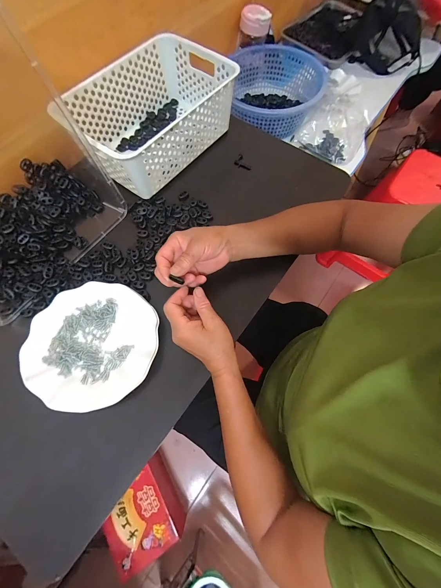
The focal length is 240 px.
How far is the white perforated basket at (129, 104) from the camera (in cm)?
47.0
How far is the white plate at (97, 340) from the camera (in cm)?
36.0
